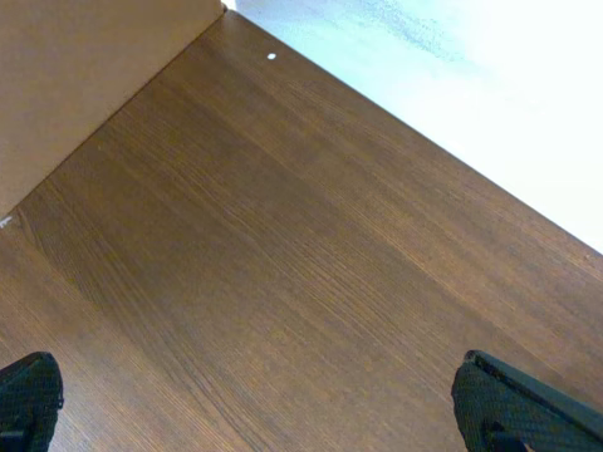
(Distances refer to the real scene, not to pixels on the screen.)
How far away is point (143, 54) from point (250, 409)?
0.450m

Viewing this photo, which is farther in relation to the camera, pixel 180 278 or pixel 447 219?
pixel 447 219

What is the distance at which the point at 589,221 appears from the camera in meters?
0.475

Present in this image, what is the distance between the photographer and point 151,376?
0.429 metres

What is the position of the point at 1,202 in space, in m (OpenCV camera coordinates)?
(-0.364, -0.028, 0.462)

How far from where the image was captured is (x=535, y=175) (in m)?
0.472

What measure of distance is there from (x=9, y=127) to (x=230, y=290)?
29.9cm

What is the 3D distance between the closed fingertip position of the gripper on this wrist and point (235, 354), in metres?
0.368

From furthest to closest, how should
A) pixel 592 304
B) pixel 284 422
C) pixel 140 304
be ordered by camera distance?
pixel 592 304, pixel 140 304, pixel 284 422

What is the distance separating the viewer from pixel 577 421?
0.216 feet

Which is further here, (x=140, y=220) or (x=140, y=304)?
(x=140, y=220)

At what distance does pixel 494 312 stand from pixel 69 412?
47.7 cm

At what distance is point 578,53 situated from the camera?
0.343 meters

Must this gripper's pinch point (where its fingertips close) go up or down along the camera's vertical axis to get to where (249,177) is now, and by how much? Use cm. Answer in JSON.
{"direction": "up", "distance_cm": 9.4}

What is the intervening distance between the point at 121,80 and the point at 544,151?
19.60 inches

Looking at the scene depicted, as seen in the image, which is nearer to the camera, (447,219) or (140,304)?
(140,304)

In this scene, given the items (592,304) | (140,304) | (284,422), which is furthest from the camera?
(592,304)

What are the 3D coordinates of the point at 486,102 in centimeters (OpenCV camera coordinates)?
(19.0, -12.8, 43.7)

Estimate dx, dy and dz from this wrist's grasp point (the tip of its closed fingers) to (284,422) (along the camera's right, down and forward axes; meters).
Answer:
(-0.009, 0.171, 0.328)

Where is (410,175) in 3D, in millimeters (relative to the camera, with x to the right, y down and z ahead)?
(133, -63, 520)

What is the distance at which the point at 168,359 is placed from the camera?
43.5 centimetres

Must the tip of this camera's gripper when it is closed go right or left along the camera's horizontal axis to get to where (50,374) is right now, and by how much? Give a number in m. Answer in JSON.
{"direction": "left", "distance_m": 0.047}

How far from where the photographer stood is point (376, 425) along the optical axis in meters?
0.428

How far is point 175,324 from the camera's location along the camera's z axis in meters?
0.448

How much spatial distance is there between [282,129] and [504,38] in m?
0.262

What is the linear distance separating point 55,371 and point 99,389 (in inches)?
15.67

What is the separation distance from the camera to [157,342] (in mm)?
440
